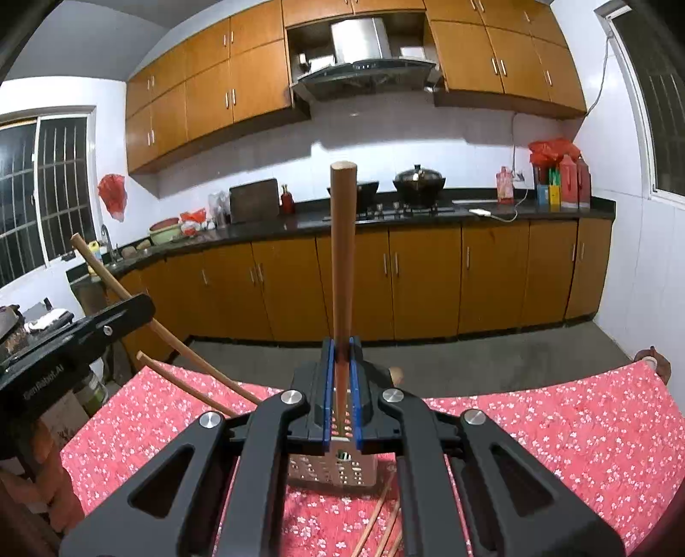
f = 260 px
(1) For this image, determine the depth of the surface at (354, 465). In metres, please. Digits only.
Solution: 0.22
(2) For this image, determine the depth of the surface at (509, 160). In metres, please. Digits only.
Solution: 1.49
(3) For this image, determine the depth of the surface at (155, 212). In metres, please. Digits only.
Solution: 2.03
